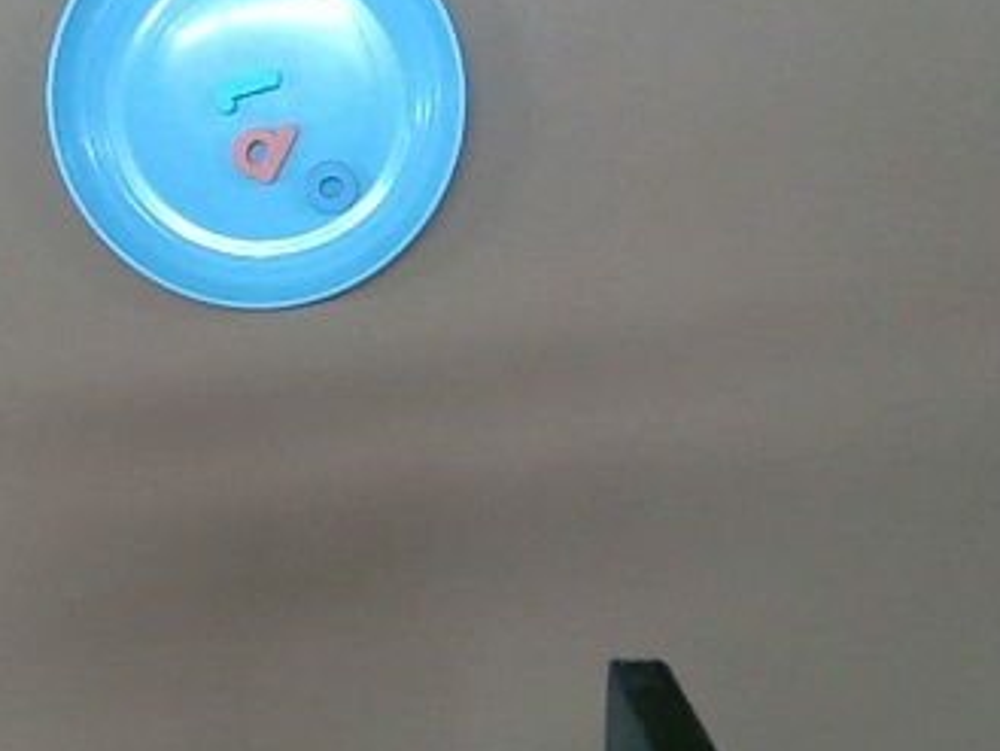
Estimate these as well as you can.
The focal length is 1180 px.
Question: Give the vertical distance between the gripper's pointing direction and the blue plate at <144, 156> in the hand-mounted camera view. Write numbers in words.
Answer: Seven centimetres up

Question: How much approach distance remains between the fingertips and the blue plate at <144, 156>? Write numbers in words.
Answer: Forty-two centimetres

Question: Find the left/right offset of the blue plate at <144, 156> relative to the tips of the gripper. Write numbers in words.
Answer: Nine centimetres left

